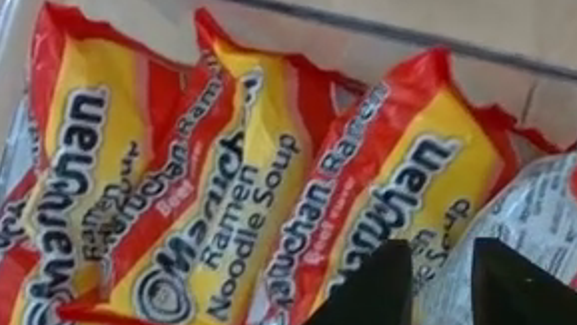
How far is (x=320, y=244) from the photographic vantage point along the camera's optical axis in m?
0.218

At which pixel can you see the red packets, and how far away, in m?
[192,216], 0.240 m

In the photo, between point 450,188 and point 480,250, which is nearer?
point 480,250

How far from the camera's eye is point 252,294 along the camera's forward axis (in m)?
0.226

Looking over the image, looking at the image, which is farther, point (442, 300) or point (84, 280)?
point (84, 280)

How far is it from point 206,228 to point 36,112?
67 mm

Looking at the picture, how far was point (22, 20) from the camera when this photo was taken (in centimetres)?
36.1

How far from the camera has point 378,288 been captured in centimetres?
8.3

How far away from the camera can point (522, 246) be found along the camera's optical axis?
0.185 meters

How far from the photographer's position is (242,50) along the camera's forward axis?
231 millimetres

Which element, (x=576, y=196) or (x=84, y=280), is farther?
(x=84, y=280)

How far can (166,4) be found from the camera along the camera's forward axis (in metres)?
0.331

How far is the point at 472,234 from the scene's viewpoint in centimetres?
20.3

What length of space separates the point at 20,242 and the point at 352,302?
18.0 centimetres

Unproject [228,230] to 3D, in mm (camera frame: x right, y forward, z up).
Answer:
(-19, 226, -23)

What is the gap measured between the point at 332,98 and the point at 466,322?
0.099 m

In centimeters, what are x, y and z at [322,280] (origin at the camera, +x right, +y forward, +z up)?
(1.2, 21.6, -3.9)

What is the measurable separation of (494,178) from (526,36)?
0.097 meters
